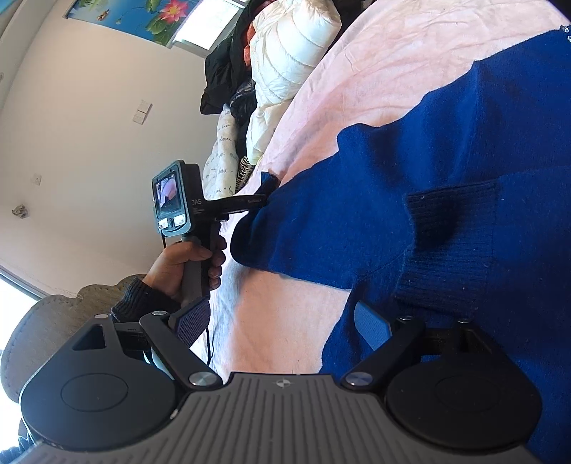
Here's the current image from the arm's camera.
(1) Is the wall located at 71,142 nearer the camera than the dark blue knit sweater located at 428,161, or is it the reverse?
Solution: The dark blue knit sweater.
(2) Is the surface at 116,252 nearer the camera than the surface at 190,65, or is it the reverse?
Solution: The surface at 190,65.
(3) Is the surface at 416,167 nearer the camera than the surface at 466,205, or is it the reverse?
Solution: The surface at 466,205.
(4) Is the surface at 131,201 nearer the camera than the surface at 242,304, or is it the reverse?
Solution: The surface at 242,304.
